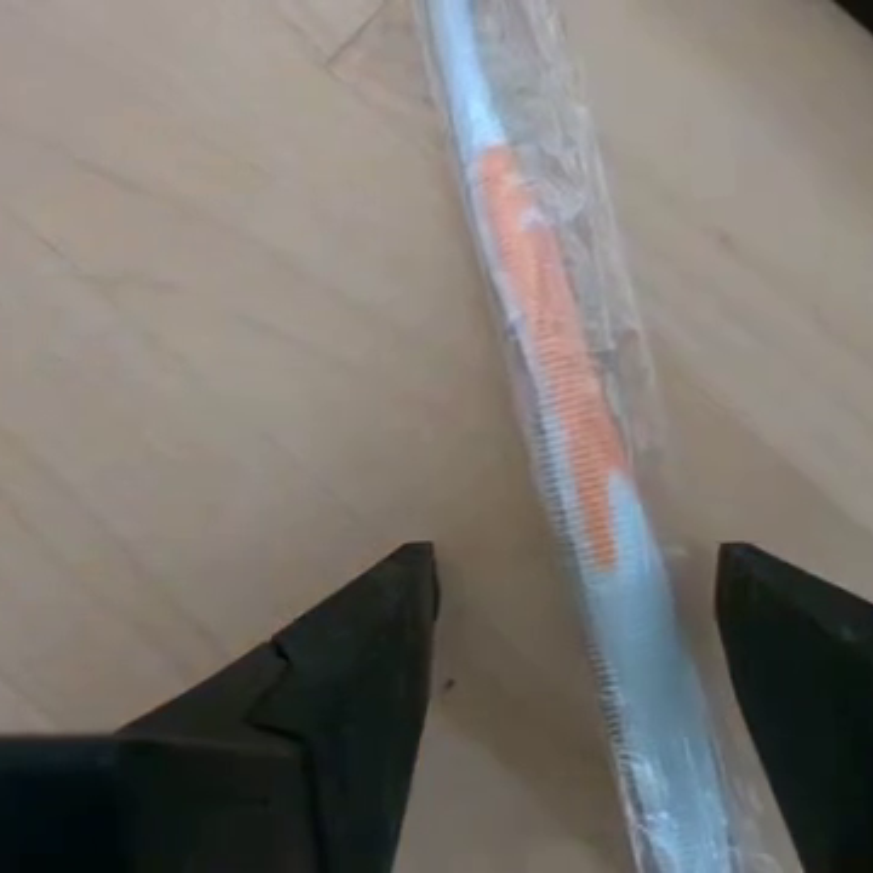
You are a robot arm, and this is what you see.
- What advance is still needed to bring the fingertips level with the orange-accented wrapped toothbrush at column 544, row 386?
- 1.0 centimetres
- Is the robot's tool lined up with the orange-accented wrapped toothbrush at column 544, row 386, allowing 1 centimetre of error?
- No
